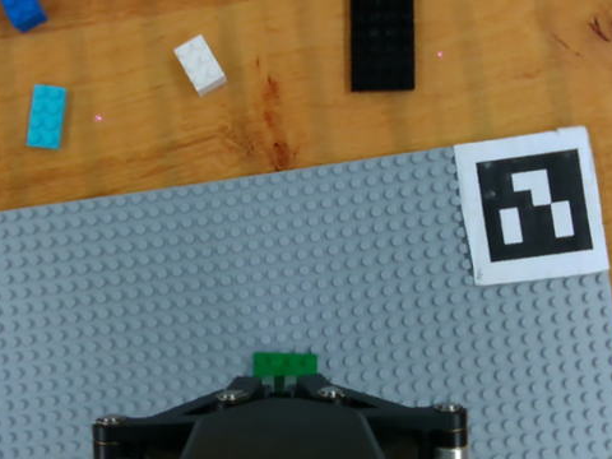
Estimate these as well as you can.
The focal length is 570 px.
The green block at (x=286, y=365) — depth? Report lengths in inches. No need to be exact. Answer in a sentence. The depth of the green block at (x=286, y=365) is 11 inches.
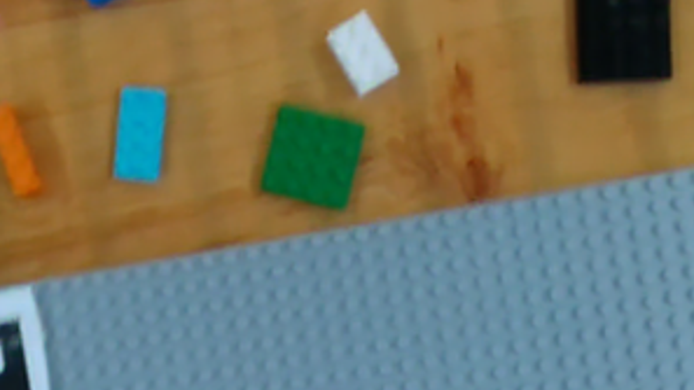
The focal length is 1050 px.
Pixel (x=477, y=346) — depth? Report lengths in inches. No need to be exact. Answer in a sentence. The depth of pixel (x=477, y=346) is 15 inches.
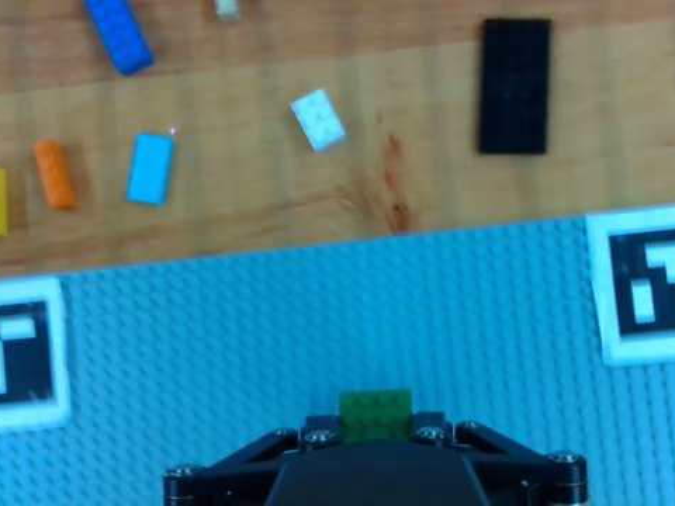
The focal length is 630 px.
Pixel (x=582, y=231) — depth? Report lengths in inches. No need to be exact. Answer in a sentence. The depth of pixel (x=582, y=231) is 11 inches.
